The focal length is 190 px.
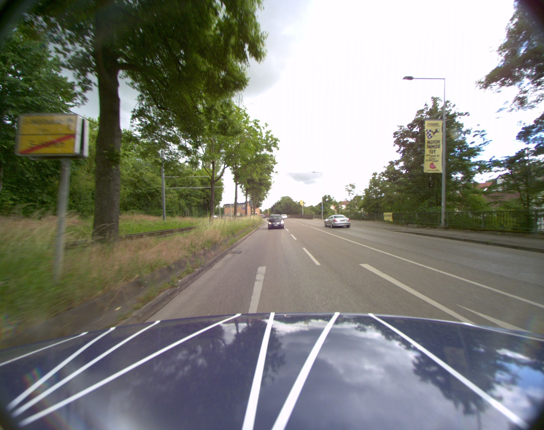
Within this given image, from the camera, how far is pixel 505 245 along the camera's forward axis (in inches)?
294

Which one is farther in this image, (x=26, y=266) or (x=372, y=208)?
(x=372, y=208)

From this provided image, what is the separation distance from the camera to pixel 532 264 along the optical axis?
18.1 feet

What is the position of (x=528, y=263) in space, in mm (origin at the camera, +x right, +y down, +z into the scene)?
(7451, 1357, 5562)

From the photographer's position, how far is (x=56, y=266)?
10.1 feet

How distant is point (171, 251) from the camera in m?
5.40

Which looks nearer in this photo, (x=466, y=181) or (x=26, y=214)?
(x=26, y=214)

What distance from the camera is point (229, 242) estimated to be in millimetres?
9956

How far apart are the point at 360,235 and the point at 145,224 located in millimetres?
23483

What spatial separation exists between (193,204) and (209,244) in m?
37.1

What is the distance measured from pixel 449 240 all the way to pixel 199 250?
11468mm

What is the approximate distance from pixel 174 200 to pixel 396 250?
33.7 meters

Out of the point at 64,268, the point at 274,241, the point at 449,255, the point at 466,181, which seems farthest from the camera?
the point at 466,181

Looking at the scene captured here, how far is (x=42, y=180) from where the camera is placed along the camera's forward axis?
548 inches

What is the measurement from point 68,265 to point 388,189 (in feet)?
111

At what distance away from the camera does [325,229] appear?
18.4 m

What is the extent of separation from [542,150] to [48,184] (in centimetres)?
2808

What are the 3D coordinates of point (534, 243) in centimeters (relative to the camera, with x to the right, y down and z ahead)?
(1049, 106, 766)

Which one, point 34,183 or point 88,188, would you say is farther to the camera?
point 88,188

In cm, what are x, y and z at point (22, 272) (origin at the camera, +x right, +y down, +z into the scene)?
(-371, 82, 282)

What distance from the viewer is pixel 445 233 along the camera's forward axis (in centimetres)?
1146

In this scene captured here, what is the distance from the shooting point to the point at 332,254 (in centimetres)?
776

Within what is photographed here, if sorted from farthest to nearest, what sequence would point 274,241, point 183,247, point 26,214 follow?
1. point 26,214
2. point 274,241
3. point 183,247
